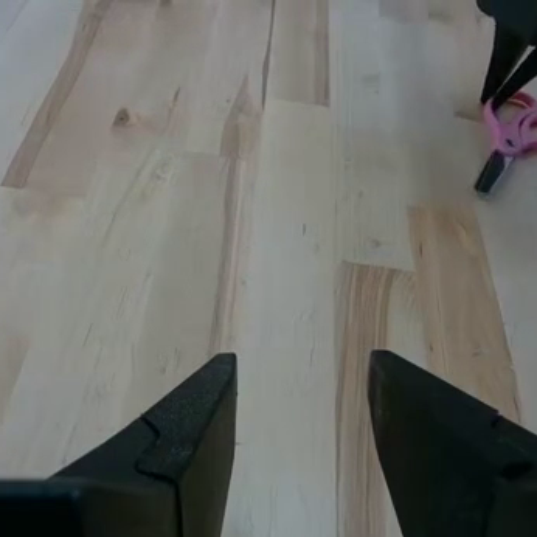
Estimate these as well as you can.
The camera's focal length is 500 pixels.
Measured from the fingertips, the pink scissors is 0.311 m away.
